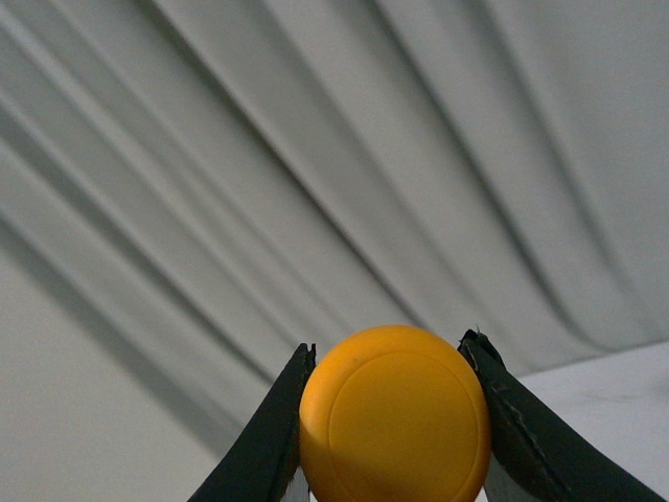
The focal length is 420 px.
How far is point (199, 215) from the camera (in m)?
0.587
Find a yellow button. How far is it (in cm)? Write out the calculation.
Location: (395, 426)
Edges: (300, 413), (487, 413)
Size in the image = 487 - 300 = 187 px
Real size ~ 3.5 cm
Distance = focal length * real size / size in the image = 420 * 3.5 / 187 = 7.9 cm
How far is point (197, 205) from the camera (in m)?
0.576
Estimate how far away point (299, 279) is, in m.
0.594
